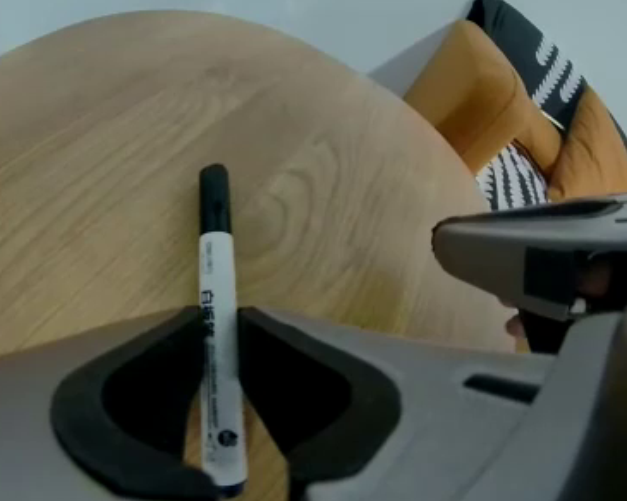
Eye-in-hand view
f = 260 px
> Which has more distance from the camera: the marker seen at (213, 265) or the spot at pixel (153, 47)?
the spot at pixel (153, 47)
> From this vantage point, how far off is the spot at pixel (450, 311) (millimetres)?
175 millimetres
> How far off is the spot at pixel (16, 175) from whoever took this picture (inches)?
3.0 inches
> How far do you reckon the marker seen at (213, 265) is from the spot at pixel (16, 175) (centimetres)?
12.4 centimetres
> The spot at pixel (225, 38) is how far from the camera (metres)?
0.191 metres
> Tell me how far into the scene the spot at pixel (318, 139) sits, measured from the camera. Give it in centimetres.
18.0 centimetres
